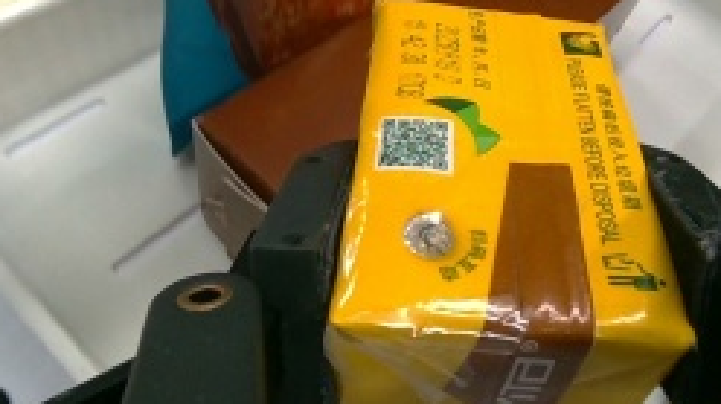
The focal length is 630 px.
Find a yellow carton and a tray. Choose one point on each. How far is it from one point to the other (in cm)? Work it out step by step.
Yellow carton: pixel (510, 332), depth ≈ 7.2 cm
Tray: pixel (13, 140), depth ≈ 20.3 cm
Difference across the image ≈ 14.5 cm
Depth difference = 20.3 - 7.2 = 13.1 cm
Distance = √(difference across the image² + depth difference²) = √(14.5² + 13.1²) = 19.5 cm
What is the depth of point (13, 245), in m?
0.185
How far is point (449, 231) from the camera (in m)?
0.080
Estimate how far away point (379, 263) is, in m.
0.076
